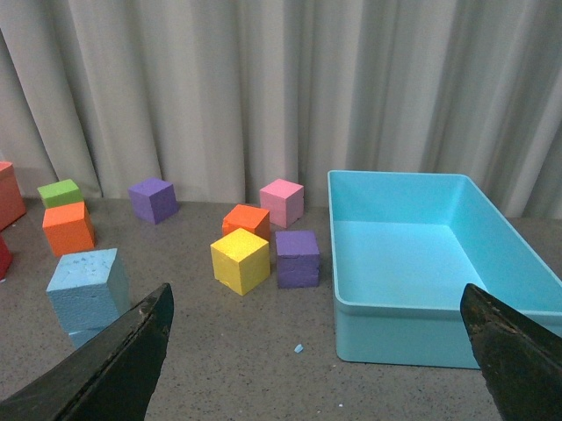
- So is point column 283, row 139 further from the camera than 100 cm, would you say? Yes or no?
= No
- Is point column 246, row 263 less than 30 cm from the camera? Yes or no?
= No
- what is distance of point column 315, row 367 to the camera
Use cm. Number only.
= 38.8
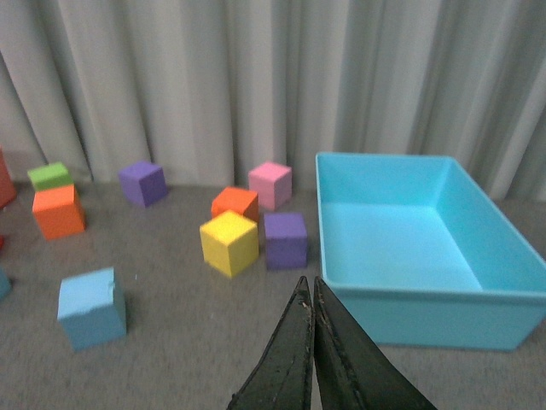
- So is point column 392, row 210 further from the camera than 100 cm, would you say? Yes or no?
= No
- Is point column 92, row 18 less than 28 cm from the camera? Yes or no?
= No
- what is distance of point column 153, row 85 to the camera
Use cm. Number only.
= 63.6
